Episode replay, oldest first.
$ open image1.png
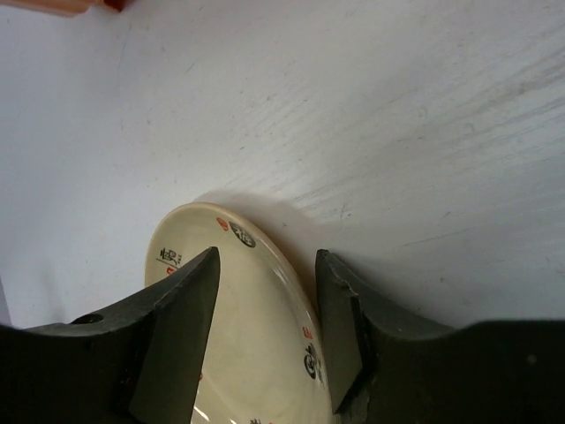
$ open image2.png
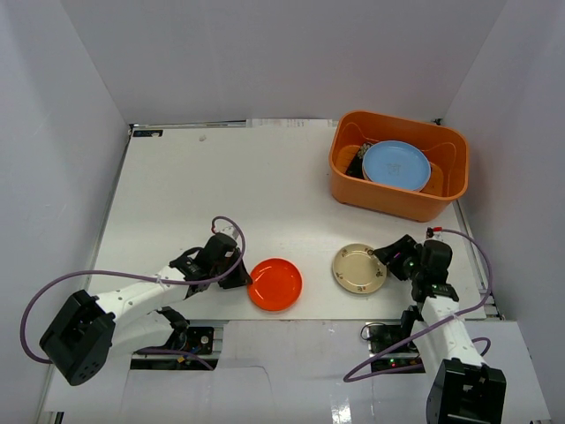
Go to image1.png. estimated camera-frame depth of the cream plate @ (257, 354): 7.3 inches.
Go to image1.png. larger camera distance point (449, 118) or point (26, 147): Point (26, 147).
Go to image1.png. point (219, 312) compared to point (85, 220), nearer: Point (219, 312).
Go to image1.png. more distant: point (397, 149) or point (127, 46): Point (127, 46).
